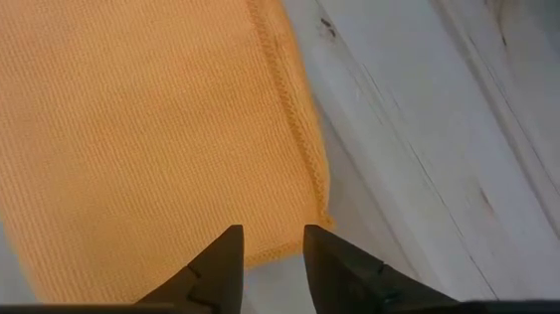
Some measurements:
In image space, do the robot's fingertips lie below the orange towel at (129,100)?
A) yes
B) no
A
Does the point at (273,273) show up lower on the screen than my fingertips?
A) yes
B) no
A
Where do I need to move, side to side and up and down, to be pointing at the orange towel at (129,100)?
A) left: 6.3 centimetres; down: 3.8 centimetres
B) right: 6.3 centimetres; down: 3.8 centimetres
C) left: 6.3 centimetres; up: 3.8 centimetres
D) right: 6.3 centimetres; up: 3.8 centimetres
C
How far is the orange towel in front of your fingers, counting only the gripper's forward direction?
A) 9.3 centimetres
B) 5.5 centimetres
B
